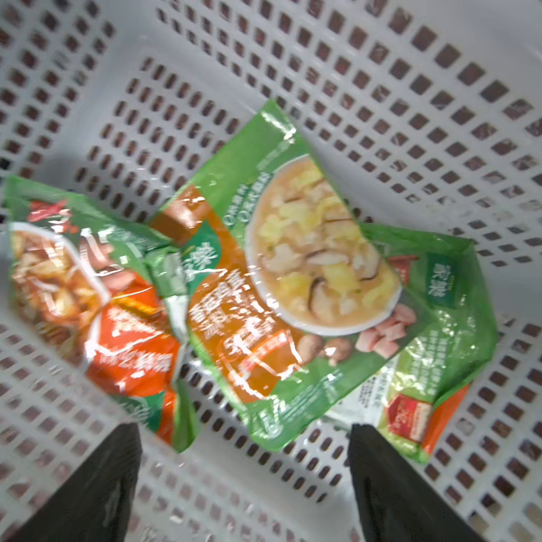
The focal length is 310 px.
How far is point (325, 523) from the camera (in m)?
0.21
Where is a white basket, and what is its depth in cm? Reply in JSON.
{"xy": [480, 127], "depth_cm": 12.3}
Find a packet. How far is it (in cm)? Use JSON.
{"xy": [94, 272], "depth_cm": 18.0}
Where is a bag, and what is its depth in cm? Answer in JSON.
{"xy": [410, 398], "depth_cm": 19.0}
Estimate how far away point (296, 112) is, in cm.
17.7
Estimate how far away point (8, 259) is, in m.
0.20
